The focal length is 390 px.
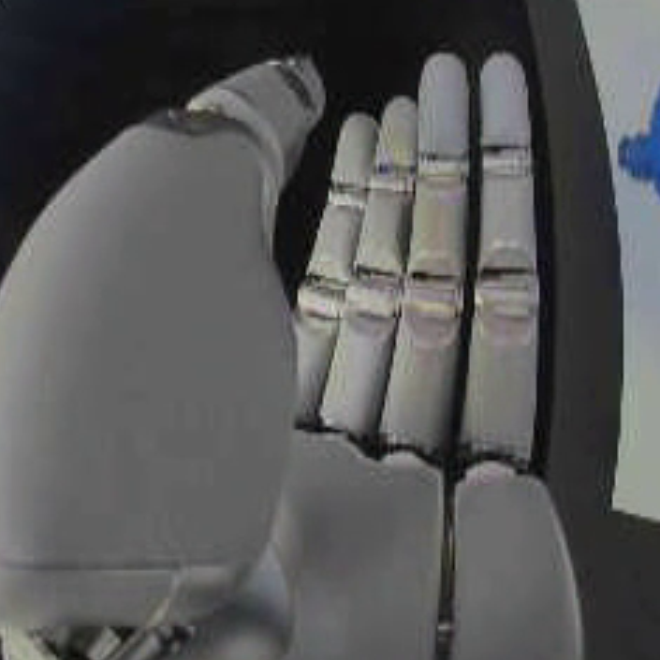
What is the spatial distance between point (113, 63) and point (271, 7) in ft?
1.337

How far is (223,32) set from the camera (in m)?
0.689

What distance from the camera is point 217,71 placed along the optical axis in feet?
2.228

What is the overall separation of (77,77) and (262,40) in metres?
0.504

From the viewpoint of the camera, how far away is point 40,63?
0.729 metres

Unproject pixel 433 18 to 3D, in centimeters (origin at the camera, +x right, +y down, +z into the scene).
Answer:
(23.5, -48.0, 65.0)

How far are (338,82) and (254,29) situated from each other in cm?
22.1

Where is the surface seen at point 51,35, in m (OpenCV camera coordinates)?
(-0.782, -0.647, 0.733)

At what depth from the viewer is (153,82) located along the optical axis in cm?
69.3

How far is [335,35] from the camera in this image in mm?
668

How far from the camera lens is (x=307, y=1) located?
67.8 cm

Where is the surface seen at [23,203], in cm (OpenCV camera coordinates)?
(-73.5, -21.1, 69.6)

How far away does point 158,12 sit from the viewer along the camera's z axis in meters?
0.707

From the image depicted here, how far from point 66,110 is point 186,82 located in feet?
1.149

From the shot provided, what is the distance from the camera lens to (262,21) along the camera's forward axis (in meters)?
0.683

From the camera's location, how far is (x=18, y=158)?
2.329 ft
